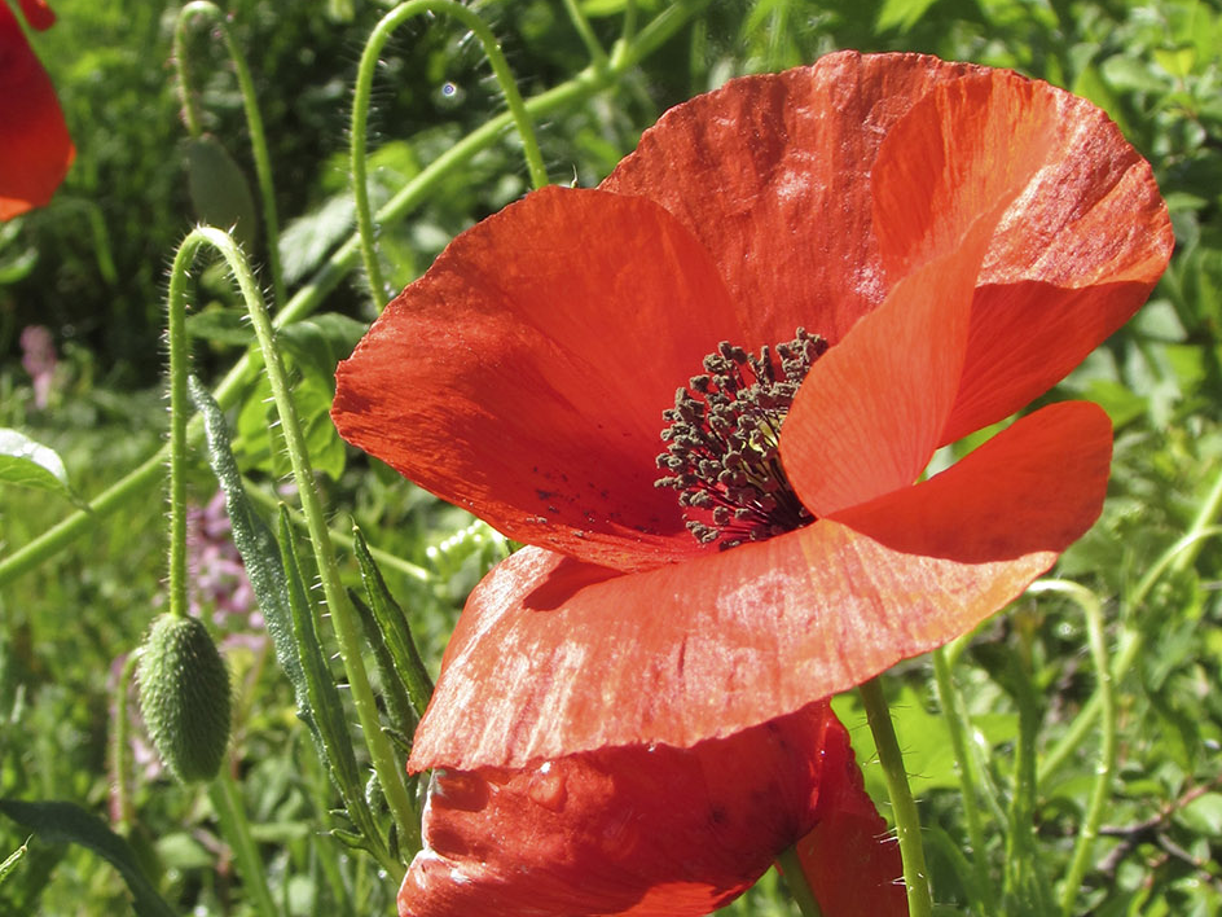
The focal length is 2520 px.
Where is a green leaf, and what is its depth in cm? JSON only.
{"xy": [254, 551], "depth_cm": 28.0}
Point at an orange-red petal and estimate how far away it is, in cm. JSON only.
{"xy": [719, 628], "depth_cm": 22.1}
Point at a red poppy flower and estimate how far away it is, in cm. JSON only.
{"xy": [761, 408], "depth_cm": 26.2}
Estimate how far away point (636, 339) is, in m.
0.257
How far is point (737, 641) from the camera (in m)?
0.219
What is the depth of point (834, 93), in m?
0.264
